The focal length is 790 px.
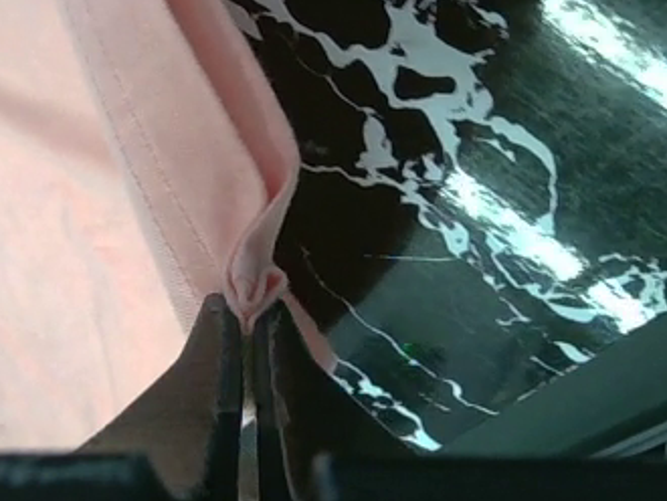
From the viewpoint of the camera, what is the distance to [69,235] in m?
0.33

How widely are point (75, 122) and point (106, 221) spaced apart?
4.7 cm

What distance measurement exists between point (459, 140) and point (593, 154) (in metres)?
0.03

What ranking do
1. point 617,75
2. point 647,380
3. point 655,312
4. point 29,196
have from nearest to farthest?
point 617,75
point 655,312
point 647,380
point 29,196

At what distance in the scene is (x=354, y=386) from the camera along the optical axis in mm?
307

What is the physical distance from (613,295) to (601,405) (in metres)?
0.05

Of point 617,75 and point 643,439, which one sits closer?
point 617,75

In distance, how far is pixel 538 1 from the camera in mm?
179

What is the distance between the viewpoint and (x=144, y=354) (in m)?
0.36

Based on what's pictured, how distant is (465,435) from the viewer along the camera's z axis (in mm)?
295

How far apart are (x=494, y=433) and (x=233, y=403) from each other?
21.1 cm

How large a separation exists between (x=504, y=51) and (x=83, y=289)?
23.1 centimetres

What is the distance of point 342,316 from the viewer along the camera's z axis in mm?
283

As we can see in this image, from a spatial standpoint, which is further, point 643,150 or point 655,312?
point 655,312

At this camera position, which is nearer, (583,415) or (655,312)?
(655,312)

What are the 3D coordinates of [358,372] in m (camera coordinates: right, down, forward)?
(0.009, 0.045, 0.300)

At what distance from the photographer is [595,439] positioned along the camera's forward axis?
270 millimetres

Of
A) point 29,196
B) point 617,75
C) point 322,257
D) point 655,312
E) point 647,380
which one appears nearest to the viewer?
point 617,75

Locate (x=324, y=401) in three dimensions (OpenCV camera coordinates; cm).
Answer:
(-0.1, 1.7, 9.2)

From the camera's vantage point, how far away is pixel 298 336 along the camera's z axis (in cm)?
11.7

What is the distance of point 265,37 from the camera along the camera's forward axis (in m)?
0.22

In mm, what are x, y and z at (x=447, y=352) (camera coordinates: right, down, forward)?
(37, 34, 270)
